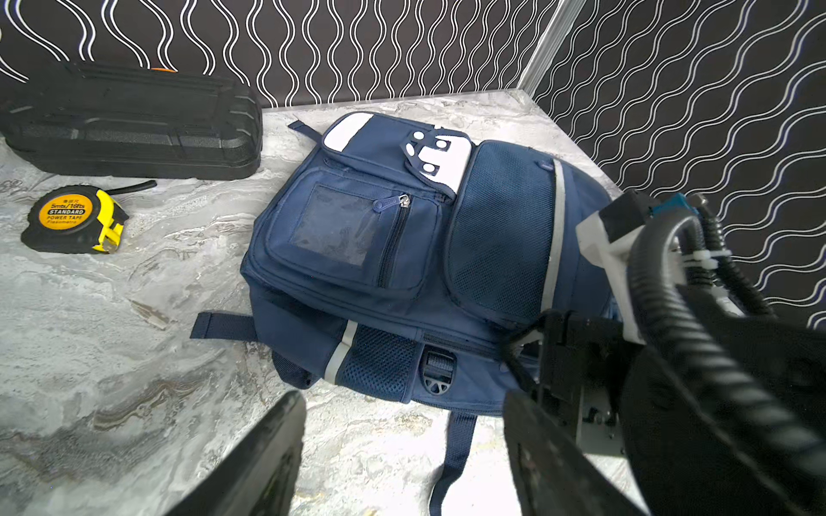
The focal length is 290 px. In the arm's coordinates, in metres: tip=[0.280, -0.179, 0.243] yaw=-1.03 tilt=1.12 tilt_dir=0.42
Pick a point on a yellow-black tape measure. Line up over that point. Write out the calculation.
Yellow-black tape measure: at (75, 217)
Going straight down, the gripper lands at: (350, 455)
Error right in the image ≈ -0.309 m
Error up in the image ≈ 0.188 m
Image right, in the arm's axes = (cos(yaw), sin(yaw)) = (cos(-1.03), sin(-1.03)) = (0.515, -0.857)
Image up, in the arm's axes = (-sin(yaw), cos(yaw)) = (0.857, 0.515)
Move = error right * image right + error up * image up = -0.309 * (0.515, -0.857) + 0.188 * (0.857, 0.515) = (0.002, 0.362) m
Goal = tip + move = (0.280, -0.179) + (0.002, 0.362) = (0.282, 0.183) m
Distance to move = sqrt(0.002^2 + 0.362^2) = 0.362 m
Lined up to begin with (within 0.02 m)? 0.362 >= 0.02, so no
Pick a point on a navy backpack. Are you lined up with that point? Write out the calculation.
Navy backpack: at (414, 251)
Going straight down, the gripper lands at: (350, 455)
Error right in the image ≈ 0.036 m
Error up in the image ≈ 0.158 m
Image right, in the arm's axes = (cos(yaw), sin(yaw)) = (cos(-1.03), sin(-1.03)) = (0.515, -0.857)
Image up, in the arm's axes = (-sin(yaw), cos(yaw)) = (0.857, 0.515)
Move = error right * image right + error up * image up = 0.036 * (0.515, -0.857) + 0.158 * (0.857, 0.515) = (0.154, 0.051) m
Goal = tip + move = (0.280, -0.179) + (0.154, 0.051) = (0.434, -0.128) m
Distance to move = sqrt(0.154^2 + 0.051^2) = 0.162 m
Lined up (within 0.02 m)? 0.162 >= 0.02, so no
